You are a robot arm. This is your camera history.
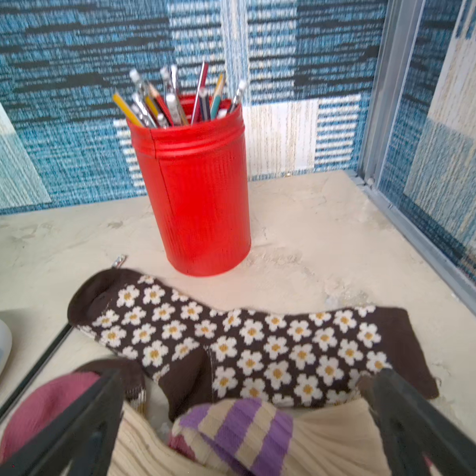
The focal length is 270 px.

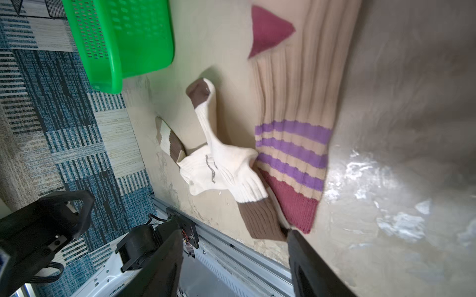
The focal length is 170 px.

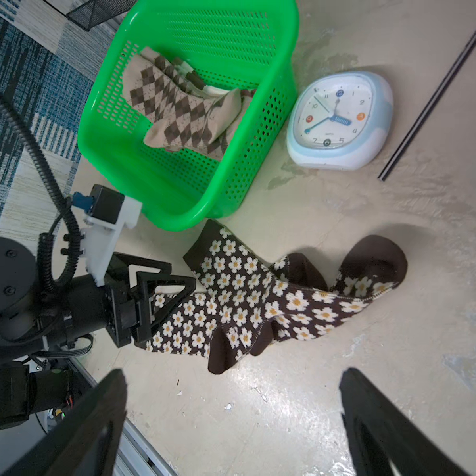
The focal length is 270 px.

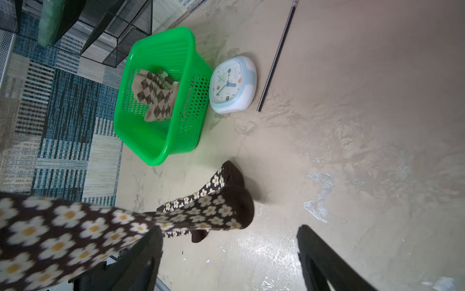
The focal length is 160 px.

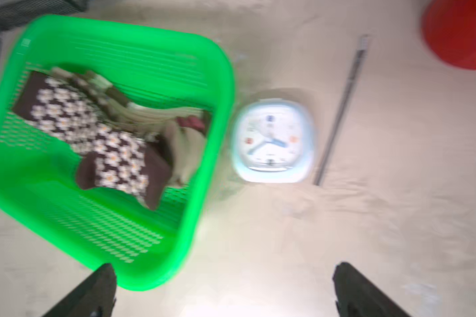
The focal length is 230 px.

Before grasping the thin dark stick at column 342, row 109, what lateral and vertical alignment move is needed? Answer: Right by 14.6 cm, up by 0.5 cm.
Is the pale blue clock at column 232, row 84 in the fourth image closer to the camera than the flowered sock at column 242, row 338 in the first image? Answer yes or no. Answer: No.
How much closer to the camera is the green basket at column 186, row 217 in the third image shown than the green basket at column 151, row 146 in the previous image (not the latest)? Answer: 12.9 cm.
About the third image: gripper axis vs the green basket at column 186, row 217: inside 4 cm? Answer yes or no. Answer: No.
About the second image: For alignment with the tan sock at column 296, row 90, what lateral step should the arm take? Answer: Right by 5.1 cm.
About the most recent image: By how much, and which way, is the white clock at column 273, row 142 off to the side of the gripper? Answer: Right by 5.6 cm.
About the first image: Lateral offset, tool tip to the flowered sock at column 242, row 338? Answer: Left by 0.7 cm.
